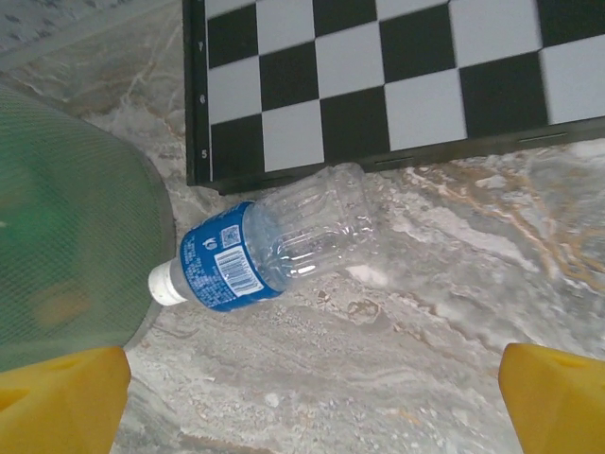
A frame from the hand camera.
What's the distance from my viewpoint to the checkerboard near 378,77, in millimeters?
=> I'd say 216 mm.
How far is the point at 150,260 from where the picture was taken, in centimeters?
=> Depth: 27.6 cm.
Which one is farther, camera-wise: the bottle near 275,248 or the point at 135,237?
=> The point at 135,237, I'd say.
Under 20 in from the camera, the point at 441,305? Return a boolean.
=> True
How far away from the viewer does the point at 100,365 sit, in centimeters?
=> Around 8.2 cm.
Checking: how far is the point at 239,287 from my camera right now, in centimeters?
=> About 21.8 cm from the camera.
